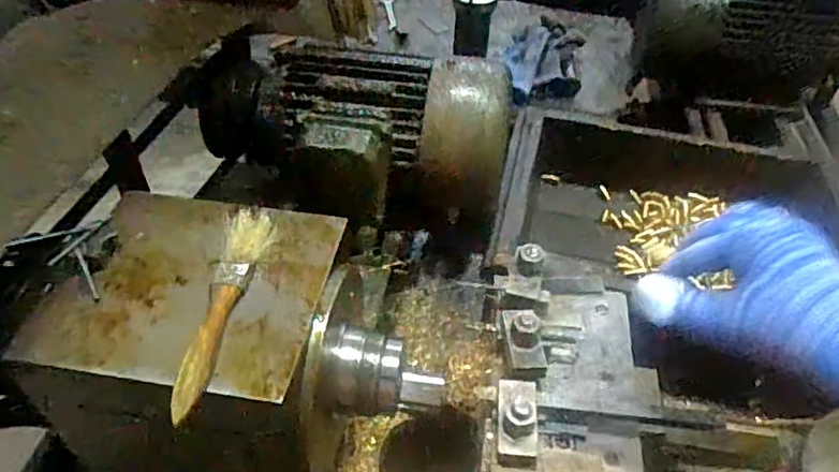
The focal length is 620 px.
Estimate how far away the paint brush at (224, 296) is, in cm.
38.7
